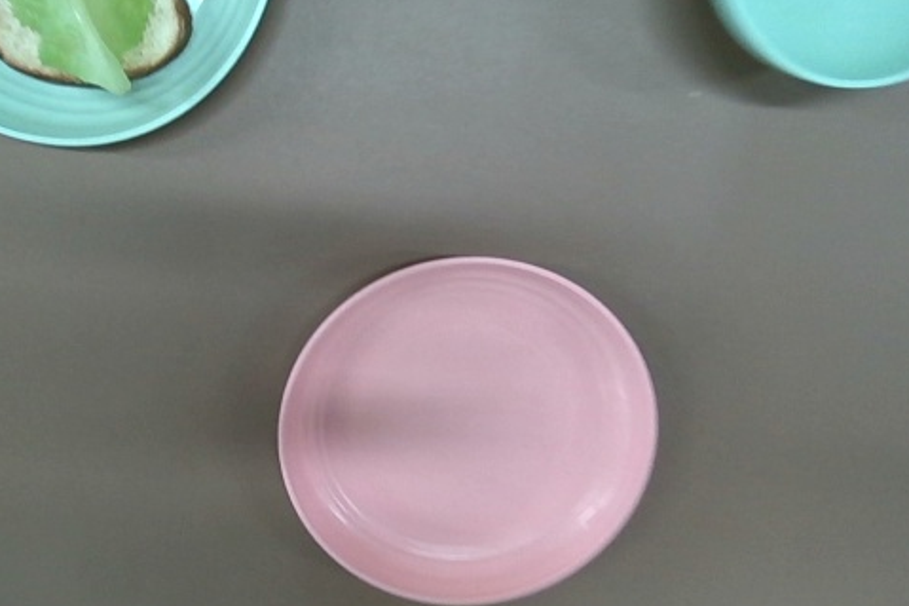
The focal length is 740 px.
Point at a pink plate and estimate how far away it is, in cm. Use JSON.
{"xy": [469, 430], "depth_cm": 40.4}
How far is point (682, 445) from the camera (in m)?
0.41
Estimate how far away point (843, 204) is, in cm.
37.2
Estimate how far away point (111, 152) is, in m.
0.36
